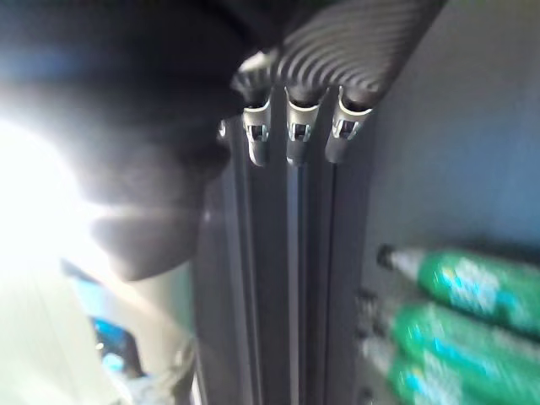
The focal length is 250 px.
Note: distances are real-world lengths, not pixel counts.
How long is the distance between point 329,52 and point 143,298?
0.264 ft

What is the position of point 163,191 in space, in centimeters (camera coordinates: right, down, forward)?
(-2.2, -0.5, 5.6)

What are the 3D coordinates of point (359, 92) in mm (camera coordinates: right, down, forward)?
(33, -41, 87)

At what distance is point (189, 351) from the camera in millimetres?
88

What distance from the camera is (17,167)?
0.081 metres

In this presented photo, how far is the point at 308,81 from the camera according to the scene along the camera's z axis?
72mm

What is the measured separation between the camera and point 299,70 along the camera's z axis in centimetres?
6.8

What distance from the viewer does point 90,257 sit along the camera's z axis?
0.061 metres

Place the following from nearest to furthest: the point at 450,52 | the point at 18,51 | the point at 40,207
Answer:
the point at 18,51 → the point at 40,207 → the point at 450,52

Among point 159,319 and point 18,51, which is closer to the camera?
point 18,51

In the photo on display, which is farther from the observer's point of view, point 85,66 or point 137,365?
point 137,365

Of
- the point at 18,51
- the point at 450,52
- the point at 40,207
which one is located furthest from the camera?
the point at 450,52

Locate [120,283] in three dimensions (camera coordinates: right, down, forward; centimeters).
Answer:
(-3.7, 1.9, 6.7)

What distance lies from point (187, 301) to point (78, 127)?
0.055m

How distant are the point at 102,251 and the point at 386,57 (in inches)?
3.37

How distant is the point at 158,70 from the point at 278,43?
30 mm

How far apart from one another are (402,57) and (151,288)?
91 millimetres

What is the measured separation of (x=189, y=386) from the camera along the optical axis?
97mm

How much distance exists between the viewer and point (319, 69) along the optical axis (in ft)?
0.224

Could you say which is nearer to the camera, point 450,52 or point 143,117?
point 143,117

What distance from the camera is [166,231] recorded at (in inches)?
2.46

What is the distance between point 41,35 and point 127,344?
7.9 centimetres

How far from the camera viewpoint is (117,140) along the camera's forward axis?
0.047 metres
